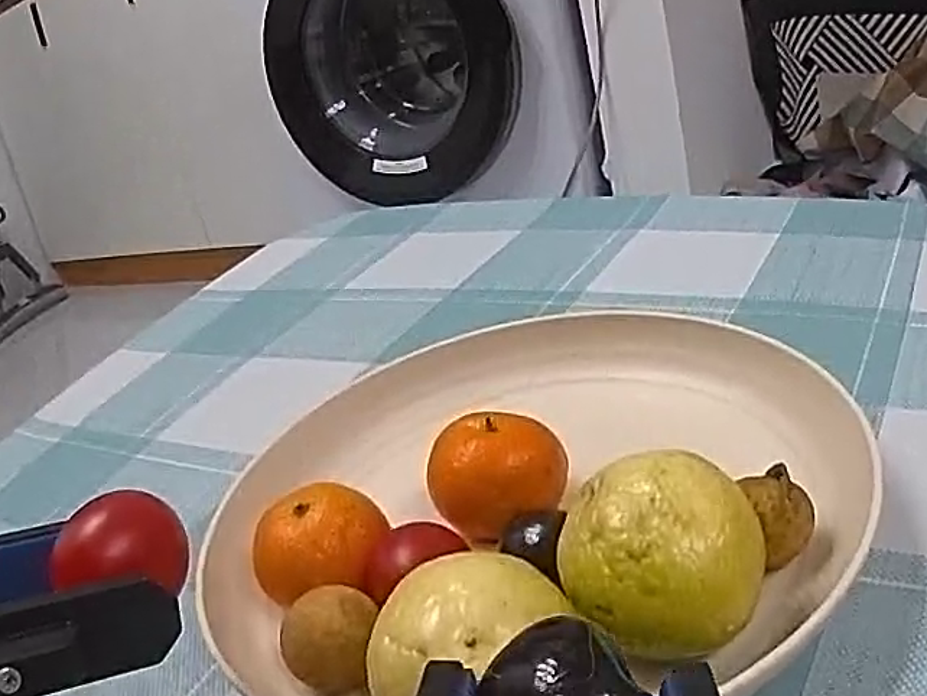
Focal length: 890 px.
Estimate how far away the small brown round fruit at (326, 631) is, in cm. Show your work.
Physical span ≈ 2.9 cm
Opposite edges: (316, 691), (335, 584)
Apparent span = √((335 - 316)² + (691 - 584)²) = 109 px
Distance = focal length × physical span / apparent span = 890 × 2.9 / 109 = 23.7 cm
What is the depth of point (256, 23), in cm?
173.1
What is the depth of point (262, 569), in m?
0.250
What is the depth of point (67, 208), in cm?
242.5
